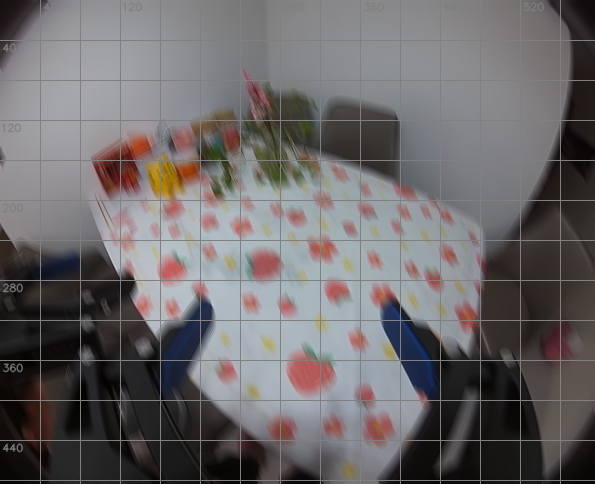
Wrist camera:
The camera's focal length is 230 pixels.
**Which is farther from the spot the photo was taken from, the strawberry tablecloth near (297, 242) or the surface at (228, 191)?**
the surface at (228, 191)

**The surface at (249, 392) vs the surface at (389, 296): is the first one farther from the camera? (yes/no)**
no

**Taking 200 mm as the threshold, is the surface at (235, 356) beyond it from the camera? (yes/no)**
yes

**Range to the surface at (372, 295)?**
439 mm

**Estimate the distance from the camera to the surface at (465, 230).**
564 mm

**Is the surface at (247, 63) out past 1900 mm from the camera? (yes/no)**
no

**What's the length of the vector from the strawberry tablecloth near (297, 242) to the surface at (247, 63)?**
1240 mm

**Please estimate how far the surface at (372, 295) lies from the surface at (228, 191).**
515 mm

